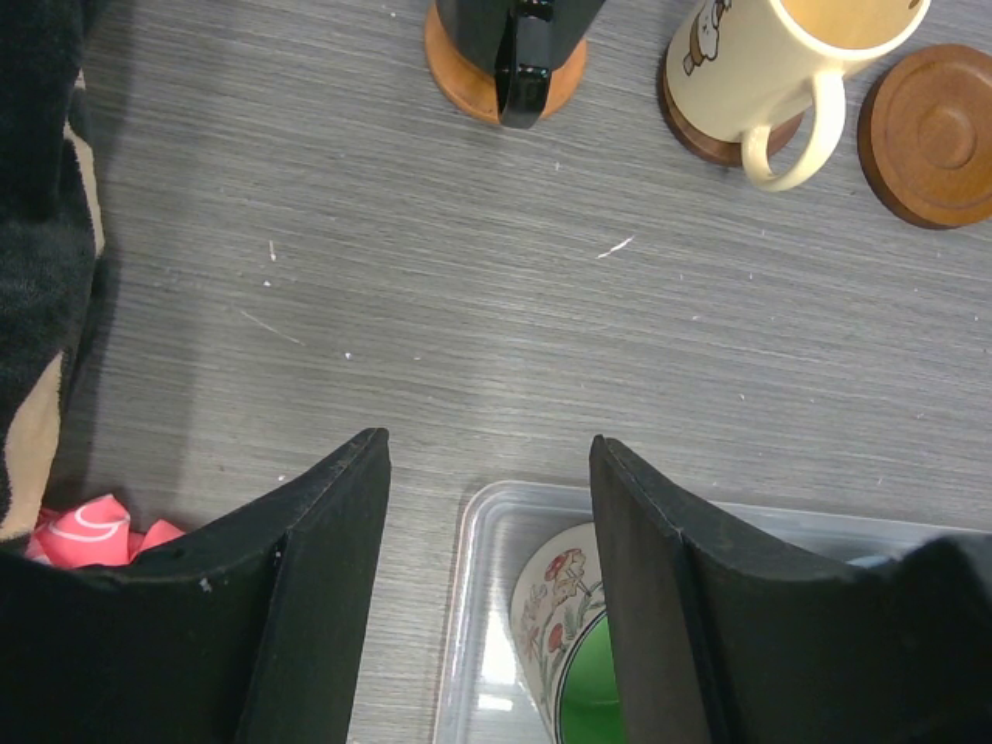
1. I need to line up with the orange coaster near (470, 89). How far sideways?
0.5 in left.
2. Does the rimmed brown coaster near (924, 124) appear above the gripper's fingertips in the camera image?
Yes.
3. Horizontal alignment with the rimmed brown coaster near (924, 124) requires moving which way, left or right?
Right.
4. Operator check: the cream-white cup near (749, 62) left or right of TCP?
Right.
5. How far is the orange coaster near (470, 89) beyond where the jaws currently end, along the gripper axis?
Roughly 9.4 in.
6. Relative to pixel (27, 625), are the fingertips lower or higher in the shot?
Higher.
